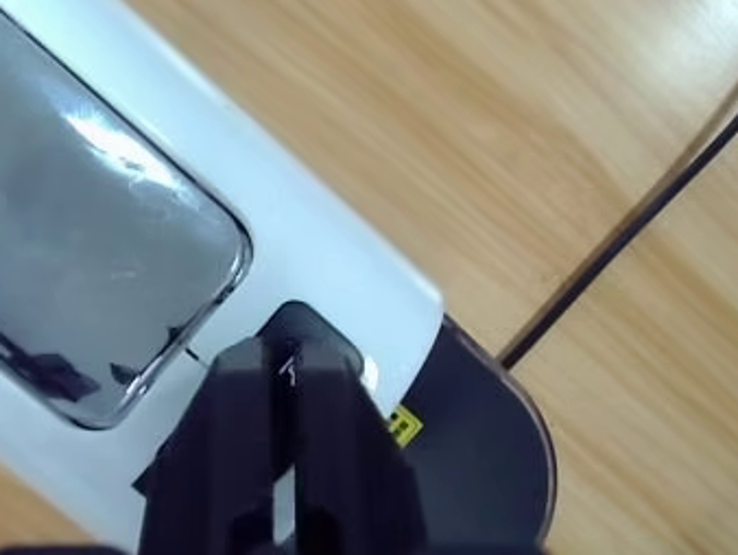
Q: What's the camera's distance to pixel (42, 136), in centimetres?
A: Approximately 11.7 centimetres.
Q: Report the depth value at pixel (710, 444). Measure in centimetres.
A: Approximately 38.5 centimetres.
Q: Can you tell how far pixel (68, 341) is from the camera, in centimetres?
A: Approximately 11.3 centimetres.
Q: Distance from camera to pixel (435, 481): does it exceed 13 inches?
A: No.
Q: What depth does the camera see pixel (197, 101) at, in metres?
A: Approximately 0.132 metres.
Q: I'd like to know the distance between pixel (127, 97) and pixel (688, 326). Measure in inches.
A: Approximately 13.8 inches.
